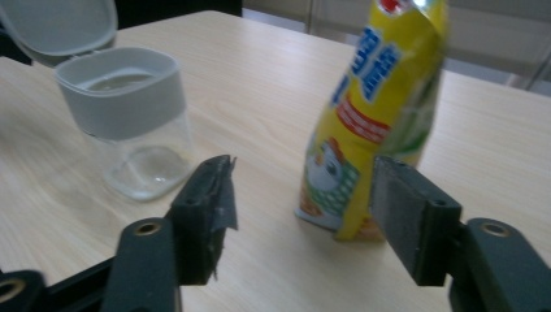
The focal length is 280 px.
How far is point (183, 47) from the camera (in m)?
0.528
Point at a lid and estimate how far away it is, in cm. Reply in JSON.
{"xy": [57, 29], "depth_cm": 21.6}
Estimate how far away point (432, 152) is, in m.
0.310
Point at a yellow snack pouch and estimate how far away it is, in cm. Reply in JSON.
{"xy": [376, 118], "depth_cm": 13.8}
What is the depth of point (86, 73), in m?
0.219
